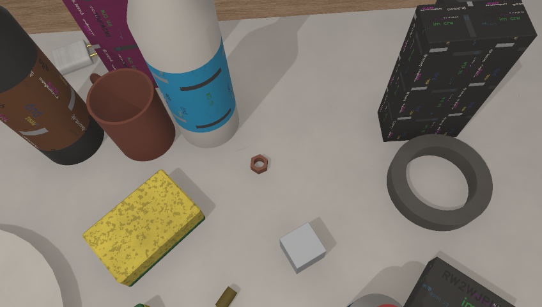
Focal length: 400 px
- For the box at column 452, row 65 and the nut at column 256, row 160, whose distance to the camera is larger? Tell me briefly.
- The nut is more distant.
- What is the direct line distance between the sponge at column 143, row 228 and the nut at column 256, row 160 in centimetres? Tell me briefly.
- Somewhere around 14.9 centimeters.
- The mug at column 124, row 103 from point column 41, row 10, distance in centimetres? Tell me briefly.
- roughly 129.5 centimeters
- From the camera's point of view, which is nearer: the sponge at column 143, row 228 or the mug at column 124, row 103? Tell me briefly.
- the sponge
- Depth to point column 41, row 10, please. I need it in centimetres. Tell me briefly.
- Maybe 148.3 centimeters.
